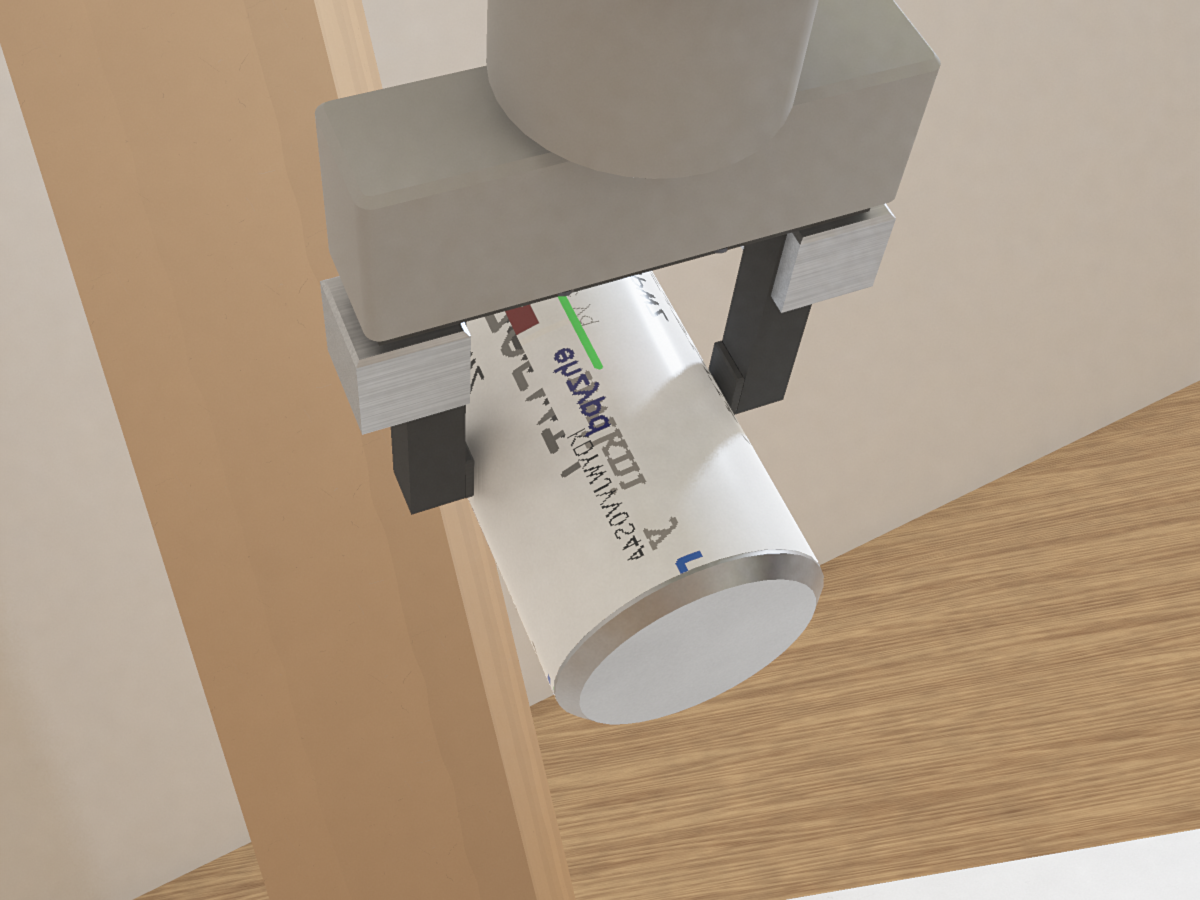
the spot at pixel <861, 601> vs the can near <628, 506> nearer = the can near <628, 506>
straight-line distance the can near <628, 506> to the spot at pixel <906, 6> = 2.91 m
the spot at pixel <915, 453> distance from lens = 3.24 m
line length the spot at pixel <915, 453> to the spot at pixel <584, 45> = 3.09 m
